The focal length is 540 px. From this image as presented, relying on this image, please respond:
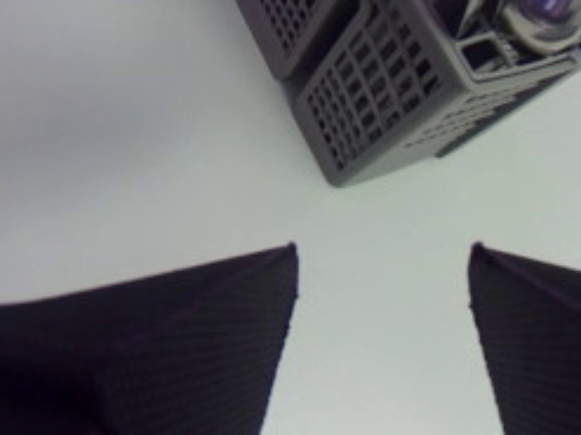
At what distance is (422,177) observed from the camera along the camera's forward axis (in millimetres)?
281

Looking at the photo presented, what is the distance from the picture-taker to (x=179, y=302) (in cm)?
8.5

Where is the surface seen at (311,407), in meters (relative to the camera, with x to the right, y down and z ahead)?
(0.007, 0.087, 0.233)

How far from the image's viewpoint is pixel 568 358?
74 millimetres

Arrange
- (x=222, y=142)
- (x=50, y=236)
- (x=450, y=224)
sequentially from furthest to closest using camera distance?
(x=450, y=224), (x=222, y=142), (x=50, y=236)

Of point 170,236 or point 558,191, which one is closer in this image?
point 170,236

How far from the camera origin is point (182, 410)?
0.081 m

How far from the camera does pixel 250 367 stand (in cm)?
11.2

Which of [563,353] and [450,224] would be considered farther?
[450,224]

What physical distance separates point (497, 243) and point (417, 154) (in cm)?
7.8

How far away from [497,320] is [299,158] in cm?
16.4

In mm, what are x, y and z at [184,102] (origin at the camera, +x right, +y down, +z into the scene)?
(-52, -54, 252)

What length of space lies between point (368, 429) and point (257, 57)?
0.193 metres

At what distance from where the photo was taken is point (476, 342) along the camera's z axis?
0.867ft

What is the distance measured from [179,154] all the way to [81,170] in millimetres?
47

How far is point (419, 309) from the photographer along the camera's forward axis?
0.260 metres

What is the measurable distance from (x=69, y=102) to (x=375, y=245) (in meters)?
0.163

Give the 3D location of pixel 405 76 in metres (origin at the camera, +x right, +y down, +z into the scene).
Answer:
(0.040, -0.050, 0.181)

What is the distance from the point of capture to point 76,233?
222mm

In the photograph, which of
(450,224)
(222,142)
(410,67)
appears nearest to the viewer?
(410,67)

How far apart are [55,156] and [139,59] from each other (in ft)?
0.211

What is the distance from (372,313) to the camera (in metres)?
0.253

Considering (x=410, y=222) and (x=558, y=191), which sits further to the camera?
(x=558, y=191)
